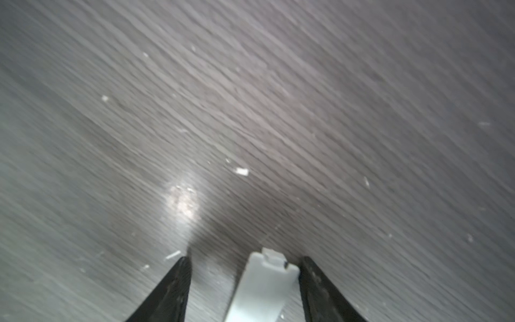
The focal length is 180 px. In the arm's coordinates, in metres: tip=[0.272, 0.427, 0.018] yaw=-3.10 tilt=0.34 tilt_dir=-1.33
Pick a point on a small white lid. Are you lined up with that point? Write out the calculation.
Small white lid: pixel (264, 287)
Spot straight below the gripper: (244, 262)
Gap right in the picture ~ 0.011 m
Gap up in the picture ~ -0.013 m
Picture right, in the arm's axes = (cos(yaw), sin(yaw)) = (cos(-3.10), sin(-3.10)) = (-0.999, -0.042)
Picture up, in the arm's axes = (-sin(yaw), cos(yaw)) = (0.042, -0.999)
Move = gap right * picture right + gap up * picture up = 0.011 * (-0.999, -0.042) + (-0.013) * (0.042, -0.999) = (-0.012, 0.013) m
Goal = tip + move = (0.272, 0.427) + (-0.012, 0.013) = (0.260, 0.440) m
Distance to move = sqrt((-0.012)**2 + 0.013**2) = 0.018 m
Lined up (within 0.02 m)? 0.018 < 0.02, so yes
